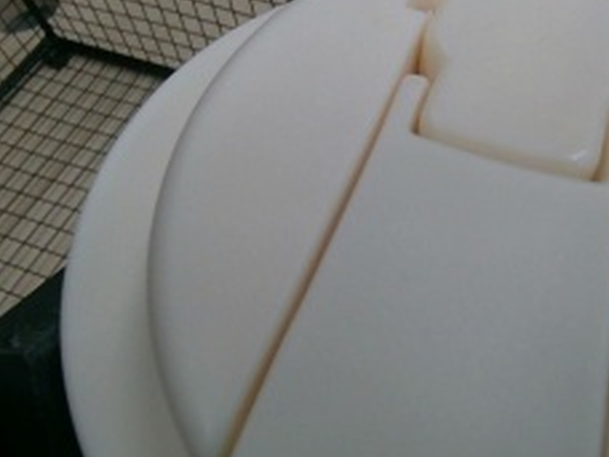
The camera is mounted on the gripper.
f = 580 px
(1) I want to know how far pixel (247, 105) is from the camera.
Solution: 71 mm.
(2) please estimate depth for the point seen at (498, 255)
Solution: 55 mm.
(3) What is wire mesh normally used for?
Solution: Enclosing or holding things
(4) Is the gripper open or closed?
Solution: I can't tell, as no gripper is clearly visible.
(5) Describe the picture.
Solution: A blurry close-up shows a rounded, off-white plastic-looking object with seams, with dark wire mesh behind it at the upper left and something dark at the lower left.
